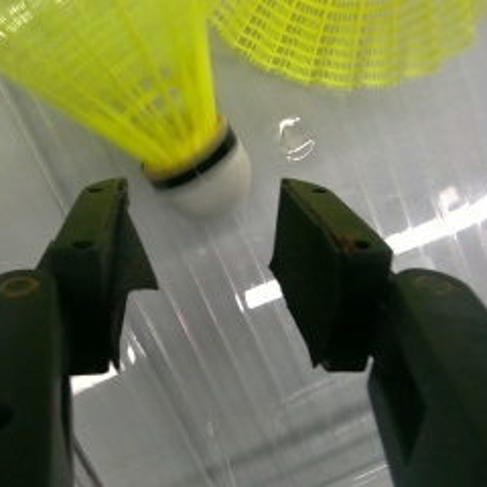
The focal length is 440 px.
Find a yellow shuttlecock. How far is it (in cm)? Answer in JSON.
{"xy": [345, 45], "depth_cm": 13.4}
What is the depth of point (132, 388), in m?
0.15
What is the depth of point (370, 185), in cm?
14.6
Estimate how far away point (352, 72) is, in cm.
13.6
